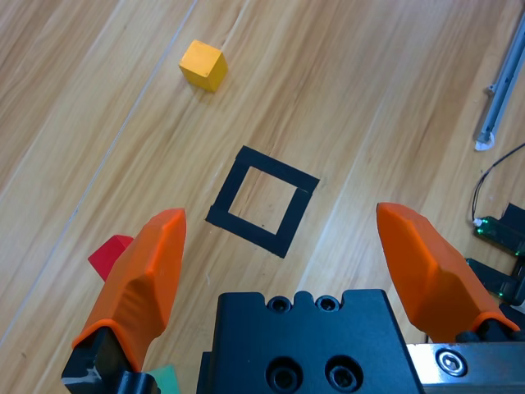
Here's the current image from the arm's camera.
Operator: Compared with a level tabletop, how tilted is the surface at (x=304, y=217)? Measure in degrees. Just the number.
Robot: 0
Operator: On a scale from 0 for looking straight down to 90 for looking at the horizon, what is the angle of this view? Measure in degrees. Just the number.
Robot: 12
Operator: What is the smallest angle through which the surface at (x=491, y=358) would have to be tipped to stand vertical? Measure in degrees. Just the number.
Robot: 45
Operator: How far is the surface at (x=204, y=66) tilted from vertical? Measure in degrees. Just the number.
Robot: 87
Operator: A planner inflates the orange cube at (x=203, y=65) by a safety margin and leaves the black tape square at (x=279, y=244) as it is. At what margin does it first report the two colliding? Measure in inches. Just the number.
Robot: 3.1
